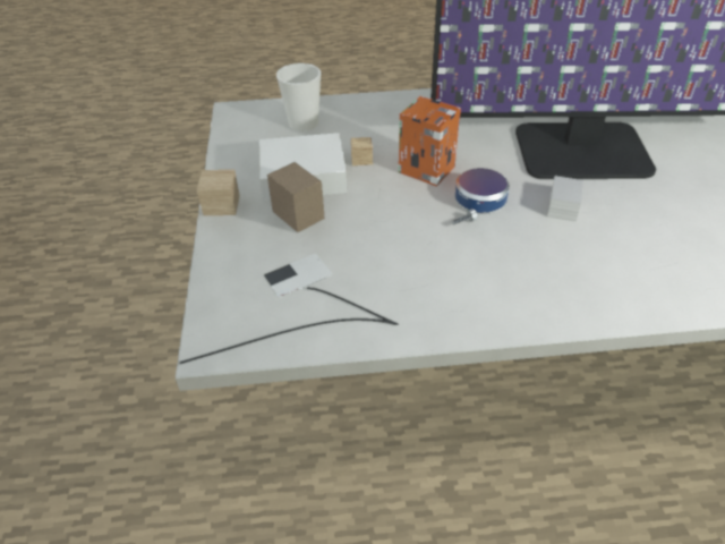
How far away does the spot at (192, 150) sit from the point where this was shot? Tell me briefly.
Somewhere near 2675 mm.
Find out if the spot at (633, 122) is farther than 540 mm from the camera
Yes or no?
Yes.
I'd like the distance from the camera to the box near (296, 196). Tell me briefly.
939 mm or so.
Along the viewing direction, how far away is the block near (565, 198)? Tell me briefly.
973 mm.
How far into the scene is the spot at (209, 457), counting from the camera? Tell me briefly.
The spot at (209, 457) sits about 1648 mm away.
